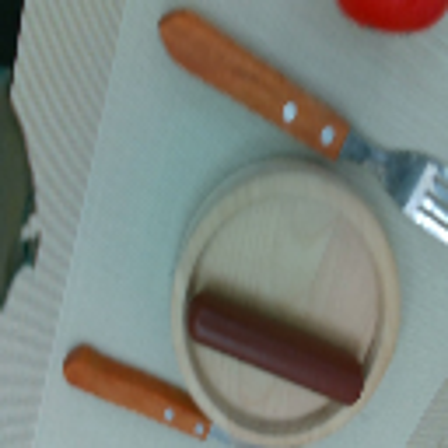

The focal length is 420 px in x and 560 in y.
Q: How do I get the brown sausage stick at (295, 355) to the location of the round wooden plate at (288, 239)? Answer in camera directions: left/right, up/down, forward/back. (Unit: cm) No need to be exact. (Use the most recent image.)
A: 1 cm left, 5 cm up, 1 cm back
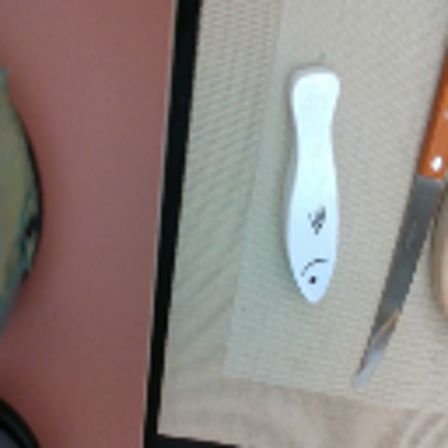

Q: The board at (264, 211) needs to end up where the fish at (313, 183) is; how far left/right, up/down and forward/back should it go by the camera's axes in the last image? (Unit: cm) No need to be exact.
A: 3 cm right, 1 cm up, 2 cm back
